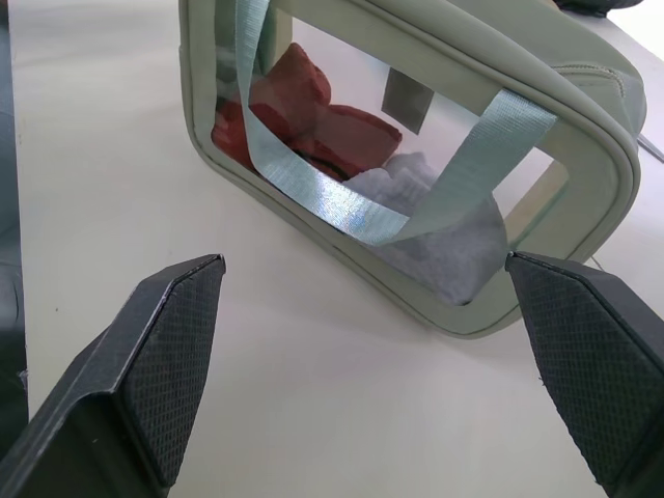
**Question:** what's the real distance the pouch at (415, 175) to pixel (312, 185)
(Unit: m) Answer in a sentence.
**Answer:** The straight-line distance between the pouch at (415, 175) and pixel (312, 185) is 0.059 m.

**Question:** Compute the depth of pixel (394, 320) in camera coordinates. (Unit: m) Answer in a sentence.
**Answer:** The distance between the lens and pixel (394, 320) is 0.249 m.

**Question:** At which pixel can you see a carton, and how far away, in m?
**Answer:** I can't spot any carton.

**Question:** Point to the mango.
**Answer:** I can't answer that: there isn't a mango in the photo.

